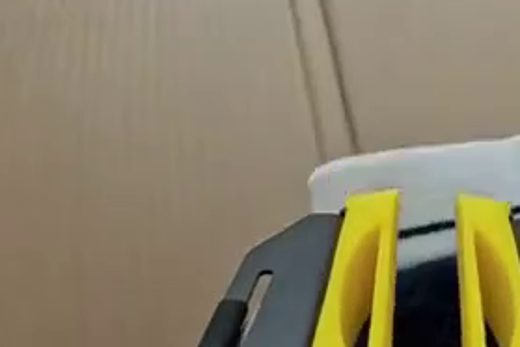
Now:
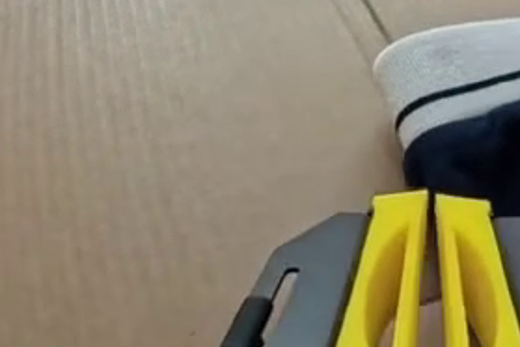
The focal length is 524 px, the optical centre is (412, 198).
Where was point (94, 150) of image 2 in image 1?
[24, 209]
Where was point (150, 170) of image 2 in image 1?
[72, 244]
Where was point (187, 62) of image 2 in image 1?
[131, 121]
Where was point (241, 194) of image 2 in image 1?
[154, 290]
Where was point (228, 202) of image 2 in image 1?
[140, 296]
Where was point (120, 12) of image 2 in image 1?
[79, 45]
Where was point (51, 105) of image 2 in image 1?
out of view
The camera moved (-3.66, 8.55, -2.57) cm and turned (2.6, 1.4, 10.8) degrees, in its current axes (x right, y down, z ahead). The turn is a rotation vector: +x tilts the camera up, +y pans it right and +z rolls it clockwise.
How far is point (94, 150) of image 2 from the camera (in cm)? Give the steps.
In image 1: (24, 209)
Lens distortion: too large to triangulate
Estimated depth ≈ 26.6 cm
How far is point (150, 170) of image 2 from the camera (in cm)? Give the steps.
In image 1: (72, 244)
Lens distortion: too large to triangulate
Estimated depth ≈ 26.7 cm
